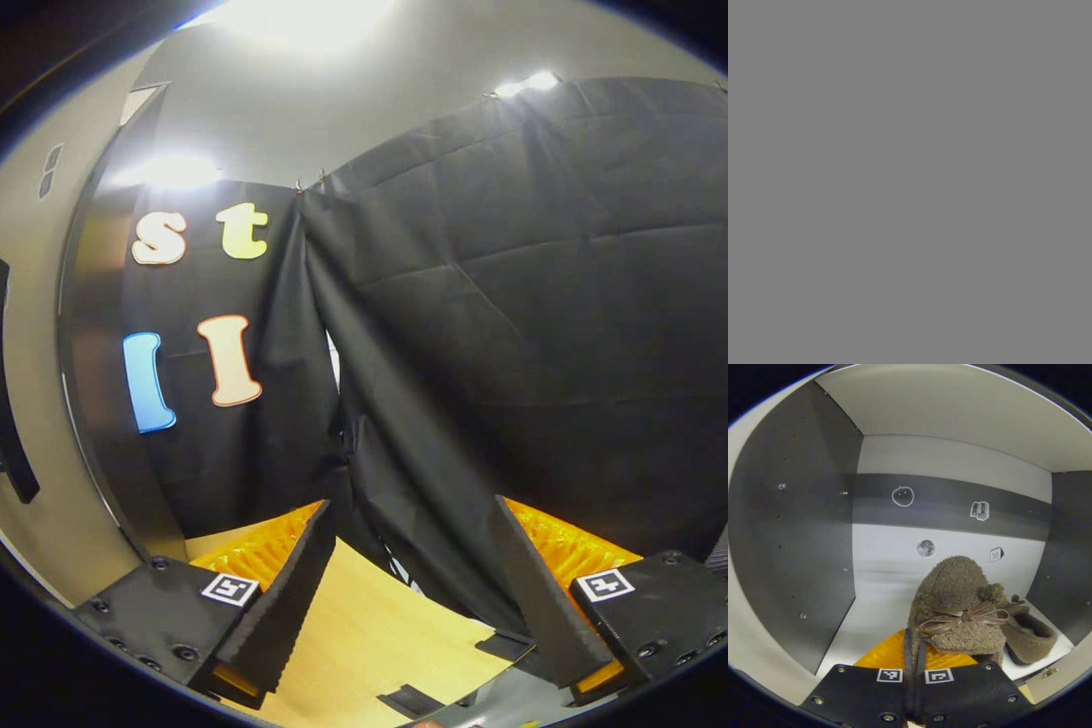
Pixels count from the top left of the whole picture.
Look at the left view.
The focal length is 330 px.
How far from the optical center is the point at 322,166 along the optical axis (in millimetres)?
1236

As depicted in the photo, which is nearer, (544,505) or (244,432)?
(544,505)

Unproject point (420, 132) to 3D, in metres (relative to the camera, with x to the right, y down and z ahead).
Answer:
(0.133, -0.793, 0.724)

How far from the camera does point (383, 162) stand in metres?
0.84

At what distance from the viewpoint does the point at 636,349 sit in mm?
416

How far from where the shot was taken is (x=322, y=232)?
1.06 meters

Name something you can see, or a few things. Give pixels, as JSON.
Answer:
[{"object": "wooden floor", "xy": [380, 648]}]

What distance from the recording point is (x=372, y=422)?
3.288 feet

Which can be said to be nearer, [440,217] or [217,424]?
[440,217]

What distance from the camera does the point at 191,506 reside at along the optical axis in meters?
0.76

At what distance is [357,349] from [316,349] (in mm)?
181

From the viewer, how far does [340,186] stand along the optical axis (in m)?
1.00

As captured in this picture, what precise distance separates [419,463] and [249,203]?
1203mm

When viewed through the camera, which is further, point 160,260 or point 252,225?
point 252,225

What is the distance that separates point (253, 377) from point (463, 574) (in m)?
0.93

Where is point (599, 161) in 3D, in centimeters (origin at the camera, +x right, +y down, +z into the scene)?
(44.9, -48.1, 39.3)

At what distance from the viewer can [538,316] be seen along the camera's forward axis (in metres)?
0.56

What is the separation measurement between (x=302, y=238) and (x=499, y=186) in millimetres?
797
